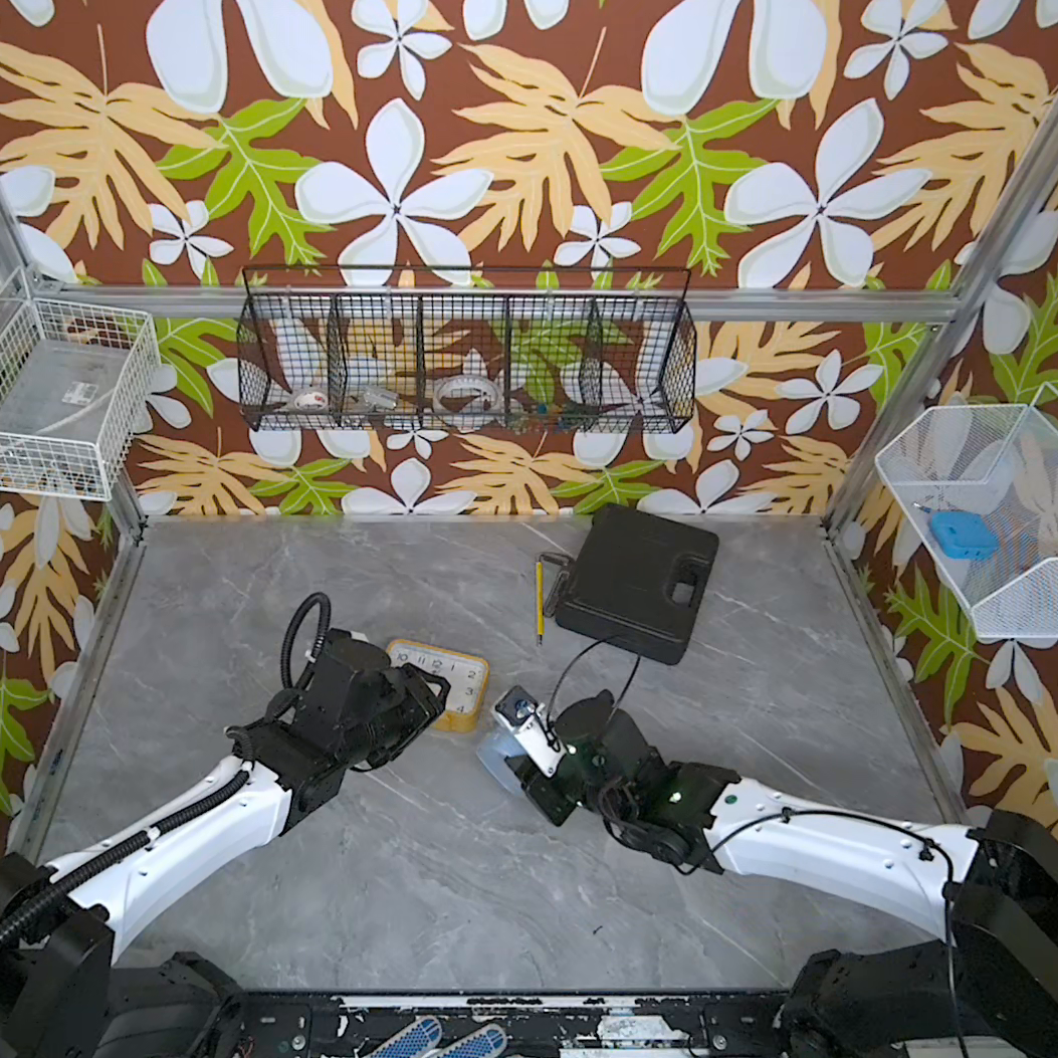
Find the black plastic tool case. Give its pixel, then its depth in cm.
(635, 582), 106.9 cm
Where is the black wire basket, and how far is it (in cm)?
(423, 348), 98.2 cm
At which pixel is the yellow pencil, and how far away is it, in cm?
(541, 577), 115.2 cm
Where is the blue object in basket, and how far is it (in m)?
(960, 534), 0.849 m
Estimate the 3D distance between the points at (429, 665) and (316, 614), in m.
0.208
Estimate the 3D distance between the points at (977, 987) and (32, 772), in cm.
103.2
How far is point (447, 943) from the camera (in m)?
0.822
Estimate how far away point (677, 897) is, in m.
0.856
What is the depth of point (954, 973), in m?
0.503
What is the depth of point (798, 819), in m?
0.548
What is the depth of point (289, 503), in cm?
125.6
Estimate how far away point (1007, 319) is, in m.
0.904
